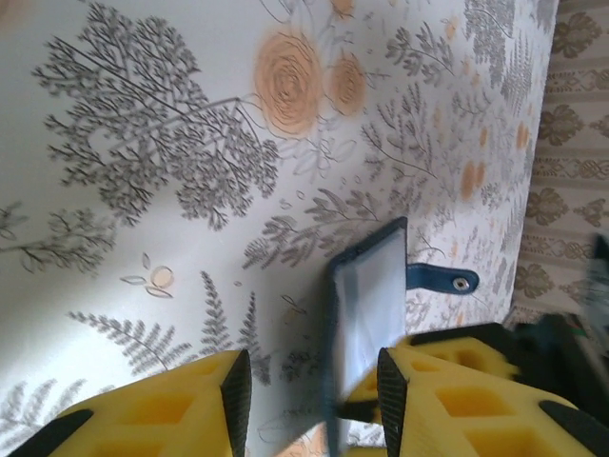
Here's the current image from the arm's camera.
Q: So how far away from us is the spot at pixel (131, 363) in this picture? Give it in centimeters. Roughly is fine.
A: 12cm
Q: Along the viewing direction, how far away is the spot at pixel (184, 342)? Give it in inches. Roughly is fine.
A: 5in
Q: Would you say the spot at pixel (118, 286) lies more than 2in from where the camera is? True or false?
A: true
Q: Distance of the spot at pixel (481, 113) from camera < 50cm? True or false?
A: true
